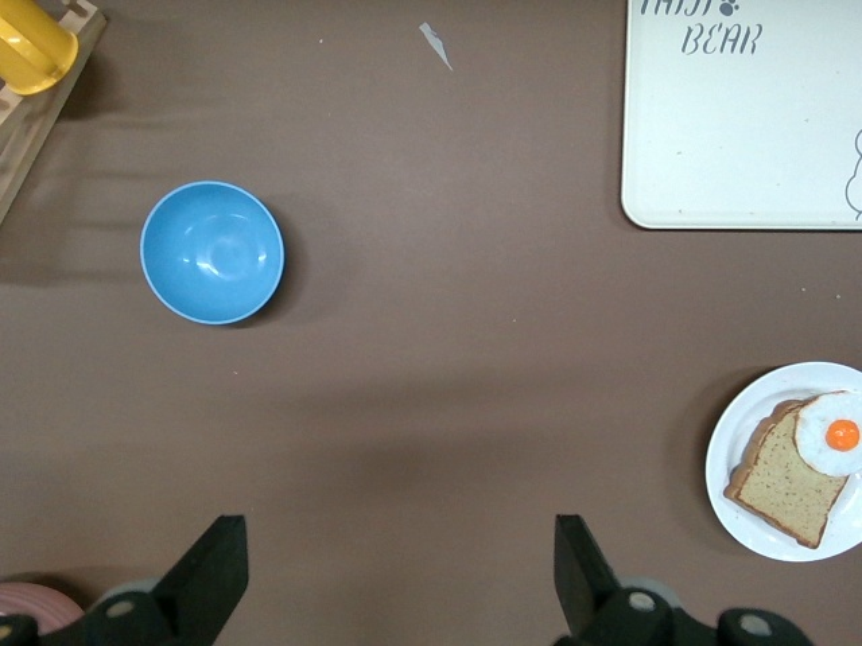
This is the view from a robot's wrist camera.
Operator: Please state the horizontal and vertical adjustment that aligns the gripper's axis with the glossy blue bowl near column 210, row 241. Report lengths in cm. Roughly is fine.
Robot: Move 22 centimetres left and 12 centimetres up.
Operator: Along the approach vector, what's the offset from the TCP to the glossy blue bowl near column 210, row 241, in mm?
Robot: 372 millimetres from the fingertips.
